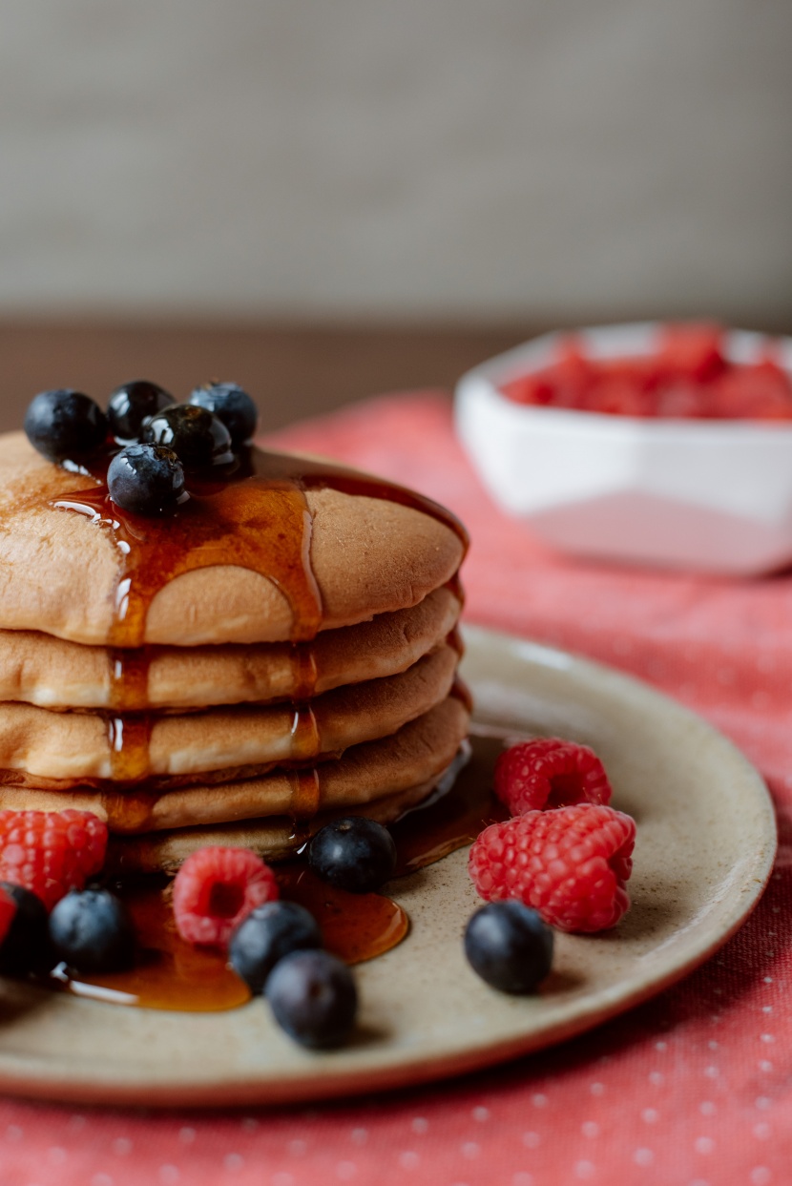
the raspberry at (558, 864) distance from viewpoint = 12 in
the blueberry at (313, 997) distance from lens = 11 in
